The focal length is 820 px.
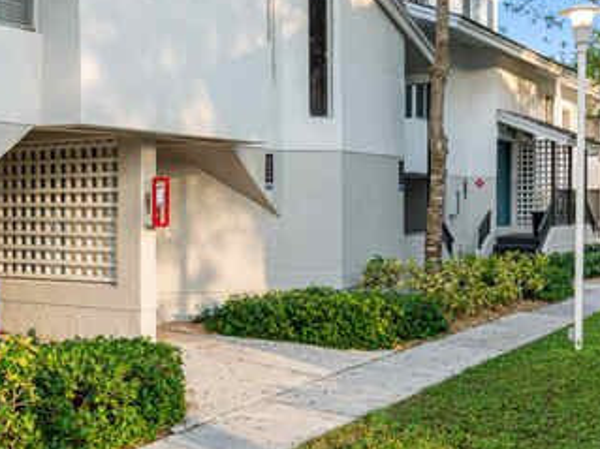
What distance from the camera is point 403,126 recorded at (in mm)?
16351

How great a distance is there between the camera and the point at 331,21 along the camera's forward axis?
554 inches

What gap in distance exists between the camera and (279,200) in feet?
43.7

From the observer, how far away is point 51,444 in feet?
20.3

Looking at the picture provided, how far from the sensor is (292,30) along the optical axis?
44.8 ft

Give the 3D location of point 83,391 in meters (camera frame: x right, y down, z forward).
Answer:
(-1.67, 1.30, 6.51)

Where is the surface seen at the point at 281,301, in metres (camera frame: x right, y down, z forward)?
(-0.25, 1.08, 11.54)

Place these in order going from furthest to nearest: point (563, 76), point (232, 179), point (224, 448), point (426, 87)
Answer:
point (563, 76) > point (426, 87) > point (232, 179) > point (224, 448)

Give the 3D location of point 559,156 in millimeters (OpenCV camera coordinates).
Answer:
(7518, -1959, 23339)

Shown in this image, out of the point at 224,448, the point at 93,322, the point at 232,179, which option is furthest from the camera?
the point at 232,179

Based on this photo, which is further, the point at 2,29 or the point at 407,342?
the point at 407,342

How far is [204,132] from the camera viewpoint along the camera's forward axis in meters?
10.5

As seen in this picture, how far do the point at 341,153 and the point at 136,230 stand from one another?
16.7ft

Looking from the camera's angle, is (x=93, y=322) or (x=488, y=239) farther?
(x=488, y=239)

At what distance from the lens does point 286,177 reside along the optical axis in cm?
1380

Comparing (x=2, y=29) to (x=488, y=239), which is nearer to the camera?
(x=2, y=29)

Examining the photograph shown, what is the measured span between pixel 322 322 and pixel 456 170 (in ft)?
32.5

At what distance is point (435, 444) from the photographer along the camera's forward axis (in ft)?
20.8

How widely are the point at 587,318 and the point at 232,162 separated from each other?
20.0ft

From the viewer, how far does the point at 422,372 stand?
30.2 ft

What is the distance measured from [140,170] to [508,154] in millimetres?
15388

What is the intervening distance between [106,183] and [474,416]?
5.55 metres

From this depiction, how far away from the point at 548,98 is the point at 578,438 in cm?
2098
